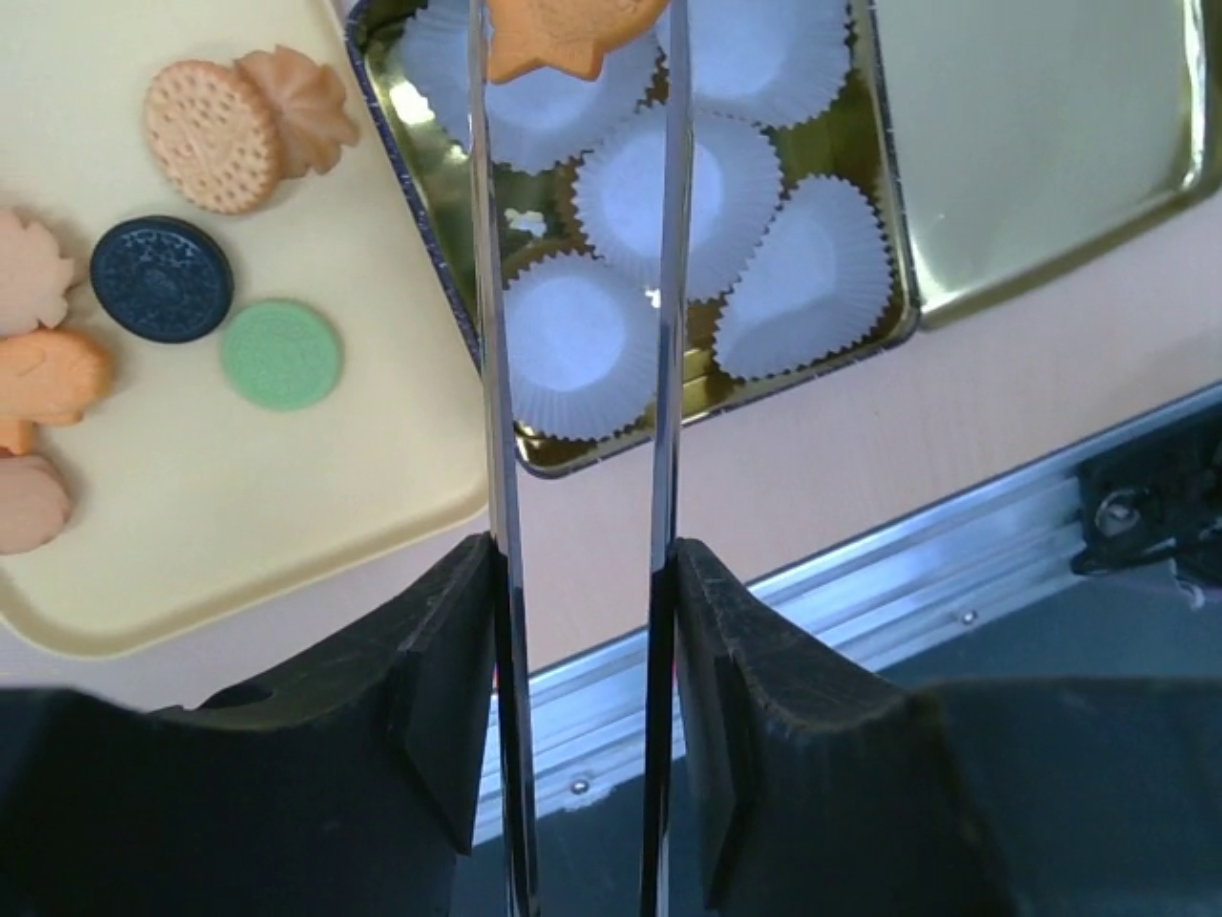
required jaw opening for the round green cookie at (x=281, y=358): 4 centimetres.
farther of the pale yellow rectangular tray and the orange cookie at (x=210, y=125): The pale yellow rectangular tray.
